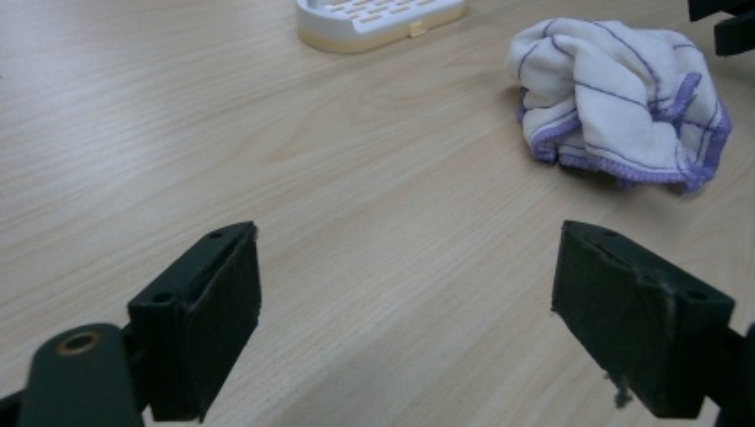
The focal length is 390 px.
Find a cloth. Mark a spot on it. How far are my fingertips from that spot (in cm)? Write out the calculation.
Where the fingertips would meet: pixel (410, 239), depth ≈ 11.4 cm
Cloth: pixel (622, 112), depth ≈ 19.5 cm
Forward = object depth - fingertip depth = 19.5 - 11.4 = 8.1 cm
Right of the fingertips ≈ 11.5 cm
Down from the fingertips ≈ -5.9 cm
Straight-line distance = √(forward² + right² + down²) = √(8.1² + 11.5² + (-5.9)²) = 15.3 cm
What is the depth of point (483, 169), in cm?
21.6
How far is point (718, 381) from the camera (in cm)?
6.2
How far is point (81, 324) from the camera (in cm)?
13.8
